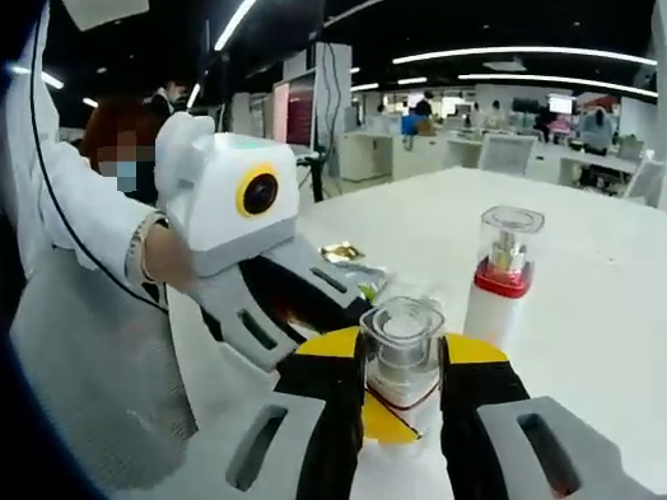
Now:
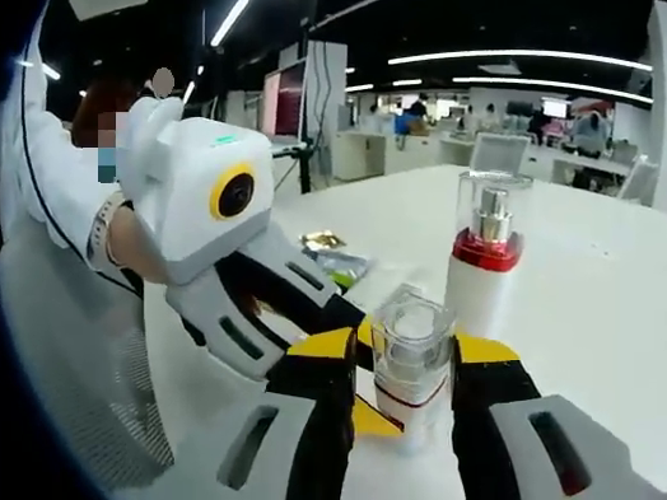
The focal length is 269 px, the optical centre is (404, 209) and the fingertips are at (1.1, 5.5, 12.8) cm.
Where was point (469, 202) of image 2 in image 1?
[489, 236]
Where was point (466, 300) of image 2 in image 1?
[484, 323]
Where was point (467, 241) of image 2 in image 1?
[486, 271]
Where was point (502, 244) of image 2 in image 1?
[516, 274]
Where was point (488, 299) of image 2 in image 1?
[503, 322]
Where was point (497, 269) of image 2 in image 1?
[511, 296]
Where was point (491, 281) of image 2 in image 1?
[507, 307]
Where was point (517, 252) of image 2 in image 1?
[529, 280]
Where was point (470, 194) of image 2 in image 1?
[490, 231]
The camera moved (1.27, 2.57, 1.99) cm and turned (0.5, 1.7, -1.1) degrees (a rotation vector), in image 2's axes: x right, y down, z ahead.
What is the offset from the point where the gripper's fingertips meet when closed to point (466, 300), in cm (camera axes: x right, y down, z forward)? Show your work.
Match in image 1: (484, 323)
Lens distortion: too large to triangulate
Estimated depth ≈ 15.1 cm
Right of the camera ≈ 3.7 cm
Down from the camera ≈ 5.4 cm
From the fingertips = (right, down, depth) - fingertips = (3.7, 5.4, 15.1) - (1.1, 5.5, 12.8) = (2.6, -0.1, 2.3) cm
If I closed now, would that point be between the fingertips? no
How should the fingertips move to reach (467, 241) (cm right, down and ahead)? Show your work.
Match in image 1: (486, 271)
Lens distortion: too large to triangulate
Estimated depth ≈ 14.9 cm
Right of the camera = (x - centre x) * depth / focal length = (467 - 404) * 14.9 / 269 = 3.5 cm
Down from the camera = (y - centre y) * depth / focal length = (241 - 209) * 14.9 / 269 = 1.8 cm
From the fingertips = (right, down, depth) - fingertips = (3.5, 1.8, 14.9) - (1.1, 5.5, 12.8) = (2.4, -3.7, 2.1) cm
If I closed now, would that point be between the fingertips? no
